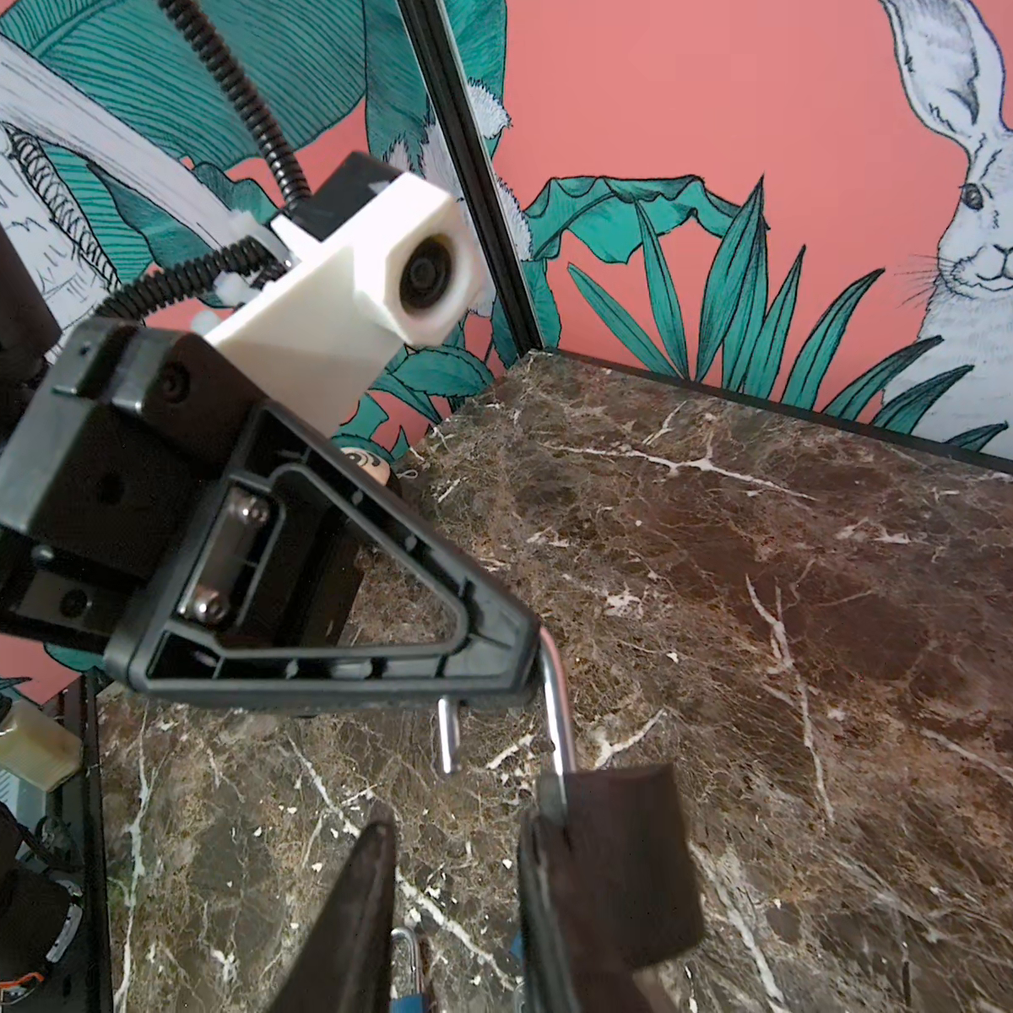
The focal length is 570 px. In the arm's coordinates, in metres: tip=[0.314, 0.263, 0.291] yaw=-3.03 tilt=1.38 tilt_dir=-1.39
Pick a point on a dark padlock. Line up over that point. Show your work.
Dark padlock: pixel (623, 864)
Spot straight below the gripper: below the image
Error right in the image: about 0.027 m
Error up in the image: about -0.004 m
Image right, in the arm's axes = (cos(yaw), sin(yaw)) = (cos(-3.03), sin(-3.03)) = (-0.994, -0.111)
Image up, in the arm's axes = (-sin(yaw), cos(yaw)) = (0.111, -0.994)
Move = error right * image right + error up * image up = 0.027 * (-0.994, -0.111) + (-0.004) * (0.111, -0.994) = (-0.027, 0.001) m
New position = tip + move = (0.314, 0.263) + (-0.027, 0.001) = (0.287, 0.264) m
Length of the move = sqrt((-0.027)^2 + 0.001^2) = 0.027 m
Lined up to begin with (within 0.02 m)? 0.027 >= 0.02, so no
